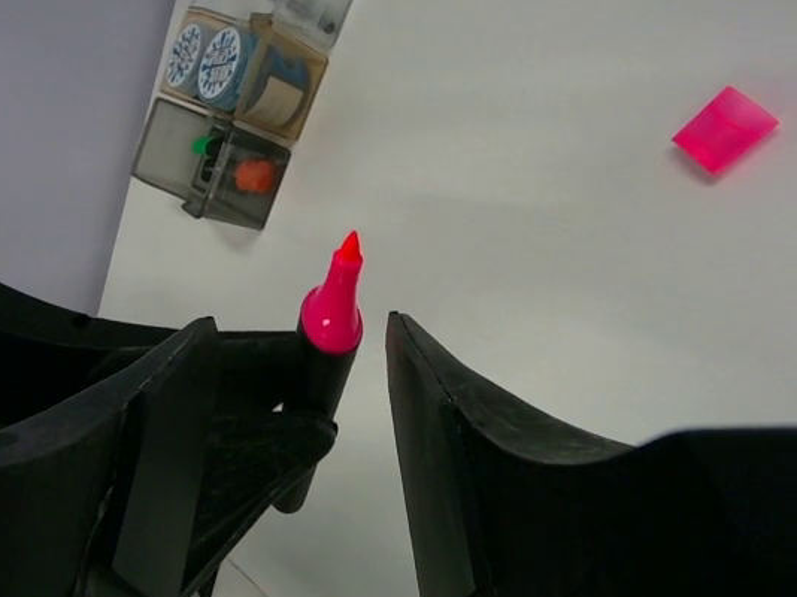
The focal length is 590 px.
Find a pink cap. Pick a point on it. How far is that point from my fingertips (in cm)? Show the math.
Where the fingertips would meet: pixel (301, 330), depth ~ 14.9 cm
Pink cap: pixel (732, 123), depth ~ 24.2 cm
Forward = object depth - fingertip depth = 24.2 - 14.9 = 9.3 cm
Right of the fingertips ~ 17.6 cm
Down from the fingertips ~ -7.3 cm
Total distance = sqrt(forward**2 + right**2 + down**2) = sqrt(9.3**2 + 17.6**2 + (-7.3)**2) = 21.2 cm
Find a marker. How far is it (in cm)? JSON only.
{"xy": [330, 320], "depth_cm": 14.8}
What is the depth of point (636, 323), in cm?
26.6
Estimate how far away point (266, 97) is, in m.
0.456
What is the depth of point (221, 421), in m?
0.159
